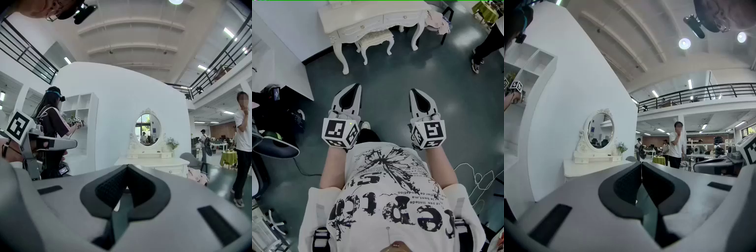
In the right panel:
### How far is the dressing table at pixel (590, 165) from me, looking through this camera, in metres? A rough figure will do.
The camera is 0.83 metres from the dressing table at pixel (590, 165).

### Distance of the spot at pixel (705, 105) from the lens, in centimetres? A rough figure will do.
Roughly 191 centimetres.

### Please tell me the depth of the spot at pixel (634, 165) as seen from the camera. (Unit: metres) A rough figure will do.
Looks like 0.10 metres.

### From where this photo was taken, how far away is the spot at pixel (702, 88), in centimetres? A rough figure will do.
Somewhere near 212 centimetres.

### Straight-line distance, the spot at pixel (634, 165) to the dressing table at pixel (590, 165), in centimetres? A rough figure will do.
About 99 centimetres apart.

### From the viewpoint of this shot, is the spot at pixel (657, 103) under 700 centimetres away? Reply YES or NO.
YES.

